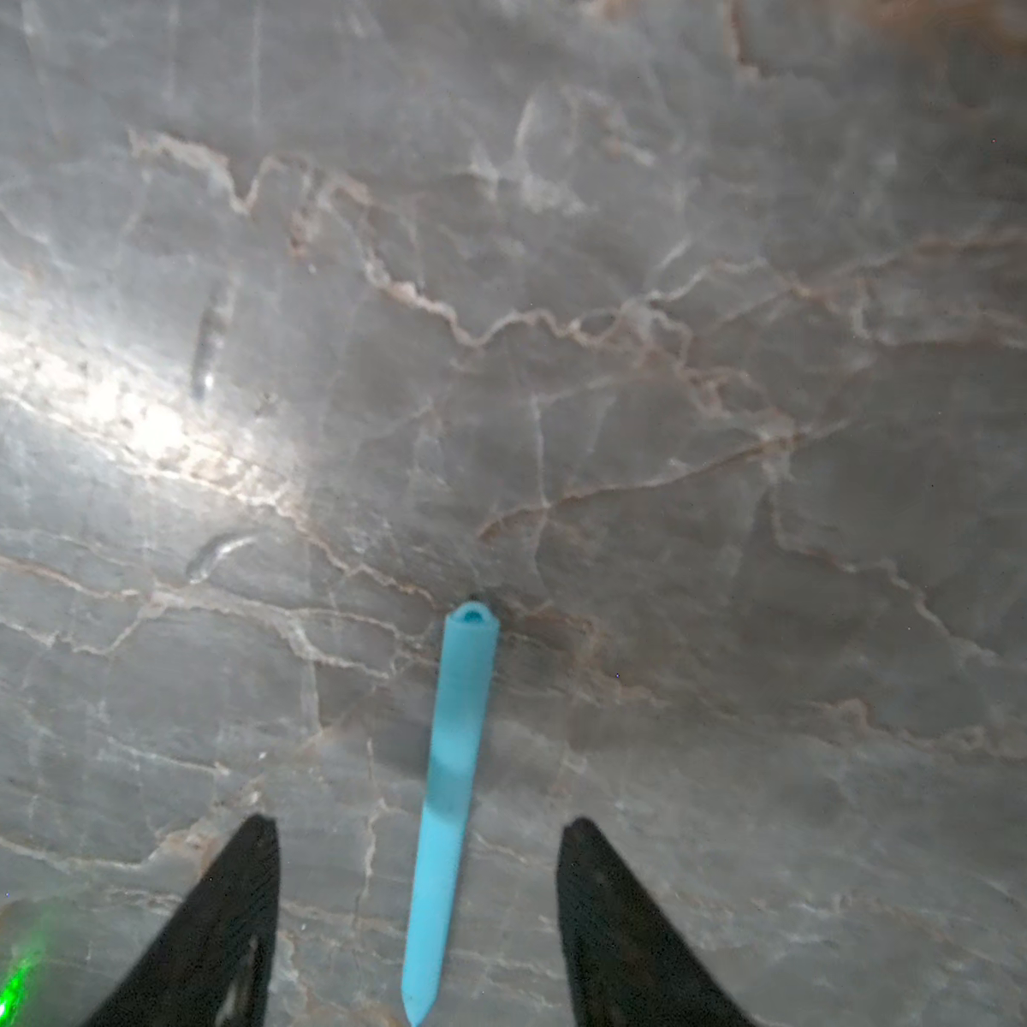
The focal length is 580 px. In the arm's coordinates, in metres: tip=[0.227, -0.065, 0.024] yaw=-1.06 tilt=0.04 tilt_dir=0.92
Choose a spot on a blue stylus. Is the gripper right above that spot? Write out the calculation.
Blue stylus: at (470, 626)
Going straight down, the gripper lands at: (438, 760)
Offset right in the picture ≈ 0.005 m
Offset up in the picture ≈ 0.029 m
Picture right, in the arm's axes = (cos(yaw), sin(yaw)) = (cos(-1.06), sin(-1.06)) = (0.489, -0.872)
Picture up, in the arm's axes = (-sin(yaw), cos(yaw)) = (0.872, 0.489)
Move = offset right × picture right + offset up × picture up = 0.005 × (0.489, -0.872) + 0.029 × (0.872, 0.489) = (0.028, 0.010) m
New position = tip + move = (0.227, -0.065) + (0.028, 0.010) = (0.255, -0.055) m
Length of the move = √(0.028² + 0.010²) = 0.030 m
Lined up (within 0.02 m)? 0.030 ≥ 0.02, so no
